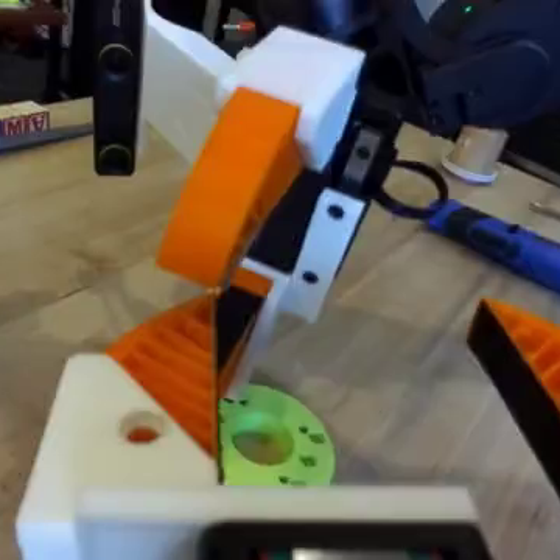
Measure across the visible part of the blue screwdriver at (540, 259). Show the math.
Real size ≈ 4.4 cm
Edge pixels: (531, 279), (550, 239)
Size in the image = sqrt((550 - 531)^2 + (279 - 239)^2) = 44 px
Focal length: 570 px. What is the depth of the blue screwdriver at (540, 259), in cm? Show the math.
Distance = focal length * real size / size in the image = 570 * 4.4 / 44 = 57.0 cm
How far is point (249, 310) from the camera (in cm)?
26.4
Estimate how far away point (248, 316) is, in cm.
26.2
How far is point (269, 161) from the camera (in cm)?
15.2
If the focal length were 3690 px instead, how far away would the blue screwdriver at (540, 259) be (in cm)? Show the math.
Distance = focal length * real size / size in the image = 3690 * 4.4 / 44 = 369.0 cm
